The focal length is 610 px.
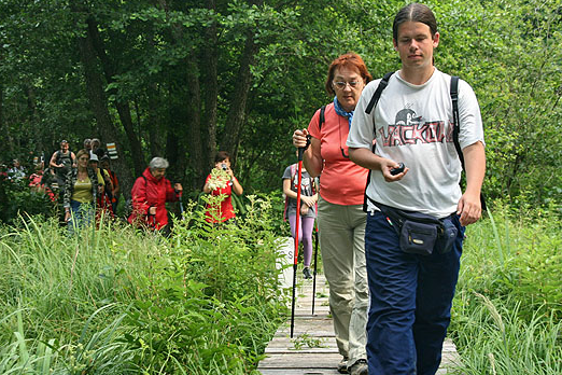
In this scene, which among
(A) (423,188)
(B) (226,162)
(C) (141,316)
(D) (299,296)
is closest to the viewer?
(A) (423,188)

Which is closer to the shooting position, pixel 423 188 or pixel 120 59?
pixel 423 188

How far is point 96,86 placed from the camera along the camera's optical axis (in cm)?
1281

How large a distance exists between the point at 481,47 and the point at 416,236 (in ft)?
32.5

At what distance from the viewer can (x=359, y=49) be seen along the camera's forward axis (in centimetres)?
1057

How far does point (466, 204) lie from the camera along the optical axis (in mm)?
2954

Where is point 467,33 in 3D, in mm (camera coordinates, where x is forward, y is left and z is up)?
(11625, -3548, 2913)

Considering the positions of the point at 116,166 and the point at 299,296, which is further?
the point at 116,166

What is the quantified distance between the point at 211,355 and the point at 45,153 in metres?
13.0

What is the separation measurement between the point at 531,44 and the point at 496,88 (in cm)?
178

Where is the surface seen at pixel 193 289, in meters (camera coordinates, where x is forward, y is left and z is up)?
(4.14, 0.60, -0.69)

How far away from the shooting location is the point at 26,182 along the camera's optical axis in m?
14.0

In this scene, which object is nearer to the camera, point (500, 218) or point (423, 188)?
point (423, 188)

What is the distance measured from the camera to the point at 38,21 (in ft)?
36.6

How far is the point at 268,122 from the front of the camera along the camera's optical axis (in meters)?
15.7

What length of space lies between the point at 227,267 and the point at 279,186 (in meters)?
11.6

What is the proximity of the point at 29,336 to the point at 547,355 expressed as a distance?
369cm

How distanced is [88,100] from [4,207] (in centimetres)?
304

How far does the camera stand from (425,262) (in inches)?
126

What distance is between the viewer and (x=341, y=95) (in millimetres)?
4198

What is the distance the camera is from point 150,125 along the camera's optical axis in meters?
14.2

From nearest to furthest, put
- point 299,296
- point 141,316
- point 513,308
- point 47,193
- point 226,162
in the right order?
point 141,316 → point 513,308 → point 299,296 → point 226,162 → point 47,193

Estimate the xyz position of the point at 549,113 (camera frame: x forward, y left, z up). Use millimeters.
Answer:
(12446, -5484, 1505)
